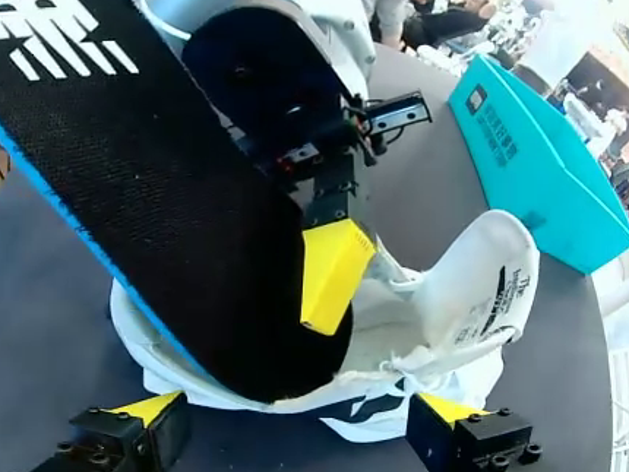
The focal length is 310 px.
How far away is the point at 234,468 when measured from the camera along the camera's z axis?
6.39 inches

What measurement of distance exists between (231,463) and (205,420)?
0.037 meters

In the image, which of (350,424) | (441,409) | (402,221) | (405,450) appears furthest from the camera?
(402,221)

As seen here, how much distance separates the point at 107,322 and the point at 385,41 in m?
2.549

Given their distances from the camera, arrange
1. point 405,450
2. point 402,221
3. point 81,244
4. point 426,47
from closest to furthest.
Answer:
point 405,450 < point 81,244 < point 402,221 < point 426,47

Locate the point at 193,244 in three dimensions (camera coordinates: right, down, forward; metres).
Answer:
(-0.033, 0.002, 0.079)

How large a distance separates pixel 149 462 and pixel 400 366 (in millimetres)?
105

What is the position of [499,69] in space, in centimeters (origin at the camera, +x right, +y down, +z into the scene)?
(38.8, -37.0, 49.7)

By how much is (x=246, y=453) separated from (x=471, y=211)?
38.9cm

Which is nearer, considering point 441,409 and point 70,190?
point 70,190

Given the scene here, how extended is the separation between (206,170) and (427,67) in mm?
815

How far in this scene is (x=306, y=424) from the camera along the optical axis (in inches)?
7.62

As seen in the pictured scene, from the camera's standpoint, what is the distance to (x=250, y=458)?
0.170 m

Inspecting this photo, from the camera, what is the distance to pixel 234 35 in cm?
11.5

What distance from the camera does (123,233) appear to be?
6.1cm

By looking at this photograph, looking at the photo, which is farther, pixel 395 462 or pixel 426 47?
pixel 426 47

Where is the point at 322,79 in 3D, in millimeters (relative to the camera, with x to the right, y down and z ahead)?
(5, -78, 138)

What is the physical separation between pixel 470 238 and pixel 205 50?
0.506 ft

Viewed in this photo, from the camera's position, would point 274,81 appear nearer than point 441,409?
No

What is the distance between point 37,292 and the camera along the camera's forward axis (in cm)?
18.4

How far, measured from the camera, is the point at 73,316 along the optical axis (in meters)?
0.186

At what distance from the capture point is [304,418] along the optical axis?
7.69 inches

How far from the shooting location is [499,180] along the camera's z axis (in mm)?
392
